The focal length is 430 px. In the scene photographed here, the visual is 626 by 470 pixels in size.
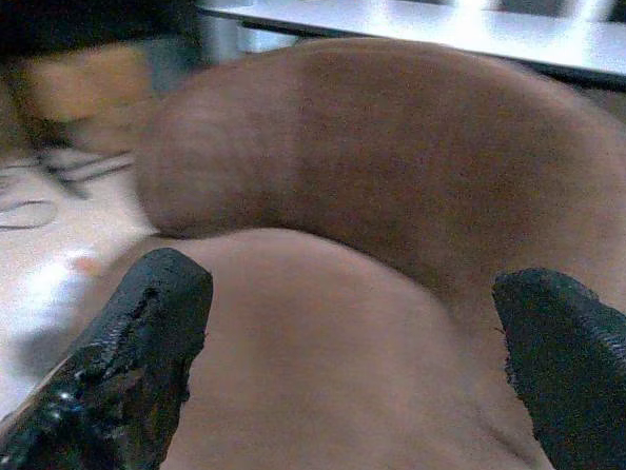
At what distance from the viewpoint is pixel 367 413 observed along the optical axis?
52.8 cm

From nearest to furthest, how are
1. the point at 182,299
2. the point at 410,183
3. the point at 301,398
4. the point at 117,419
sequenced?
1. the point at 117,419
2. the point at 182,299
3. the point at 301,398
4. the point at 410,183

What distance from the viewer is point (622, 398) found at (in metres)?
0.063

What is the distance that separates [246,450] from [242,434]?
18mm

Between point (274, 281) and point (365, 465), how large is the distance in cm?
32.0

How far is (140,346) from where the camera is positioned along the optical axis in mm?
66

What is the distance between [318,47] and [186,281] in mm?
834

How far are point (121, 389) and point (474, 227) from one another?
0.623m

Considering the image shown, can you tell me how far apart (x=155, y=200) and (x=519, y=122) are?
0.634 m

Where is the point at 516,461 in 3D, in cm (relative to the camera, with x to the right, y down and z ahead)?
(24.9, 27.6, 51.4)

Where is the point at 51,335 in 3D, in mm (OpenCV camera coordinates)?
(-415, 160, 679)

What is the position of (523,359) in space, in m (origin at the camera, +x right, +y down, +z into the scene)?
(0.046, 0.027, 0.092)

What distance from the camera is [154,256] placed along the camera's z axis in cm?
10.1

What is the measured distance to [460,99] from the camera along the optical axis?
2.230 feet

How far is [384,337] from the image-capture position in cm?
63.2

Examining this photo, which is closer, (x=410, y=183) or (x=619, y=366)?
(x=619, y=366)

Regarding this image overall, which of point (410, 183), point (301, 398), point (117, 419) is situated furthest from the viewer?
point (410, 183)

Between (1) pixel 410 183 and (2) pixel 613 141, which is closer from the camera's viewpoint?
(2) pixel 613 141

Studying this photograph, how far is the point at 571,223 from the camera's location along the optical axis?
480 mm

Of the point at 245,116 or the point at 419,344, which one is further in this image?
the point at 245,116

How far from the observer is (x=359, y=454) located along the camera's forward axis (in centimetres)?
48.9

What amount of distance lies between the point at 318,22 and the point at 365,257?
0.589 meters

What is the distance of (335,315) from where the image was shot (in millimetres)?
659
